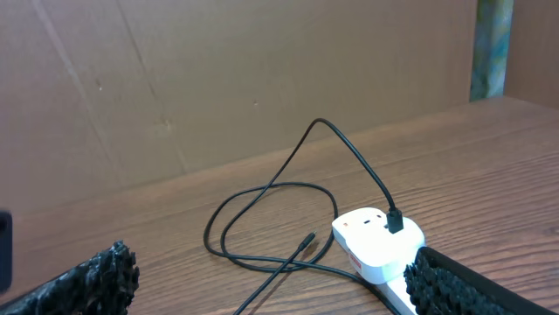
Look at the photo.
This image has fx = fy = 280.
**Is the fingertip distance to the power strip seen at (381, 250) shorter than 8.5 centimeters?
Options: No | Yes**
No

